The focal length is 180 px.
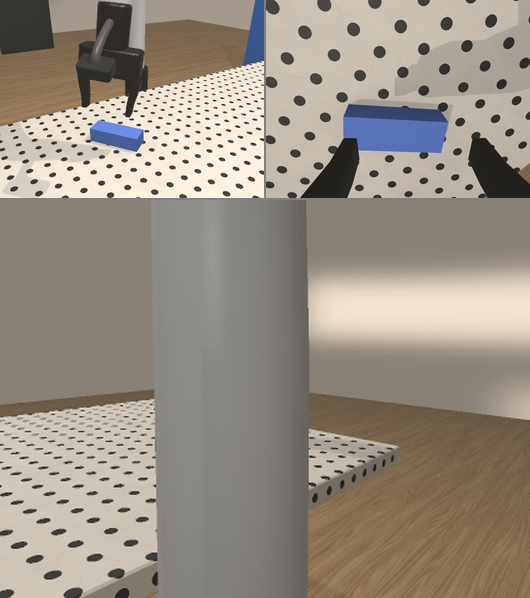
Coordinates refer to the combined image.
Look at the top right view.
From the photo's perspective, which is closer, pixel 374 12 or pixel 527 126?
pixel 374 12

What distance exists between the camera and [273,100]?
0.659 feet

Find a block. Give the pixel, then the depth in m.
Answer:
(395, 128), 0.191 m

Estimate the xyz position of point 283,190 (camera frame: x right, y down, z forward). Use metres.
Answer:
(-0.160, 0.127, 0.251)

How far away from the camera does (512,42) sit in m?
0.20

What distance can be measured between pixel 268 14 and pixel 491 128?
284 millimetres

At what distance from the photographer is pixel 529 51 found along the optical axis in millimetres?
204

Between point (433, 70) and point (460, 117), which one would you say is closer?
point (433, 70)

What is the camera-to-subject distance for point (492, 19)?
187 mm

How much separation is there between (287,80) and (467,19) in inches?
7.93

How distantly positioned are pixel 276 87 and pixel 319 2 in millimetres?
102

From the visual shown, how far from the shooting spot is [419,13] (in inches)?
7.06

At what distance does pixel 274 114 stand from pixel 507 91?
27.9 cm

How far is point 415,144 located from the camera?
0.20 m

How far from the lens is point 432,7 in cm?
17.8

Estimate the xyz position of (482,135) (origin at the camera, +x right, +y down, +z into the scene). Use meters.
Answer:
(0.115, 0.049, 0.243)

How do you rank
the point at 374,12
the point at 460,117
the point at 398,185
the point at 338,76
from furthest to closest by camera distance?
the point at 398,185 → the point at 460,117 → the point at 338,76 → the point at 374,12

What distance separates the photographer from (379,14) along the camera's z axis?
0.18 meters
